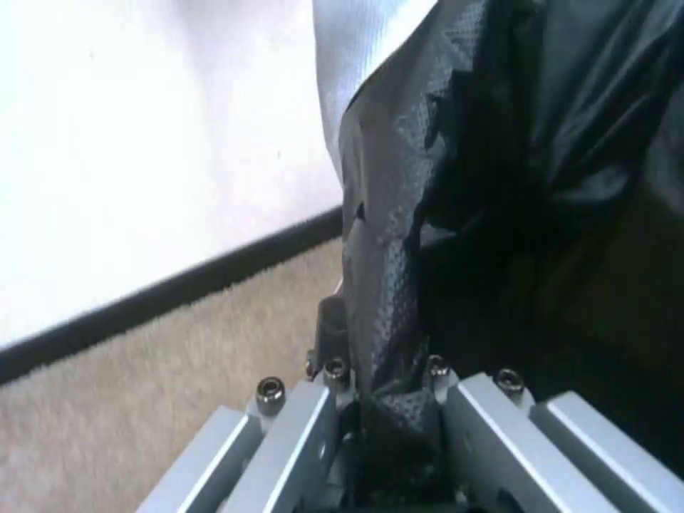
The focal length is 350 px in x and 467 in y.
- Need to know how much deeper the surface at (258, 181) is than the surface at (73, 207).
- I'd say 101 mm.
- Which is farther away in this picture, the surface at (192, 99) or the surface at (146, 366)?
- That's the surface at (146, 366).
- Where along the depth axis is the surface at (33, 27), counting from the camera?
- 345 mm or so.
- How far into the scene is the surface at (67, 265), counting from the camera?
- Around 491 mm.
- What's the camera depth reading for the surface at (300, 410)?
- Close to 87 mm.
